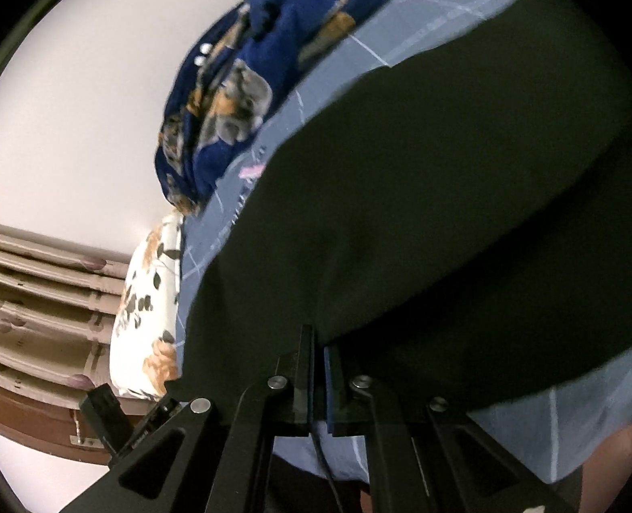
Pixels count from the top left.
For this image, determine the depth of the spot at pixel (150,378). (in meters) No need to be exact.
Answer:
0.53
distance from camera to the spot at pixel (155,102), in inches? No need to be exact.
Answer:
17
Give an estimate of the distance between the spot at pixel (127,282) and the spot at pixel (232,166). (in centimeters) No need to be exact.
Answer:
71
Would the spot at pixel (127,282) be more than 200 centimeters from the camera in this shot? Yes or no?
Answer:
No
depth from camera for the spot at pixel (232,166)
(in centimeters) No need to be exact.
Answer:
44
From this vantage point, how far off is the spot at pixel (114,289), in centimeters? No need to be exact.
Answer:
83
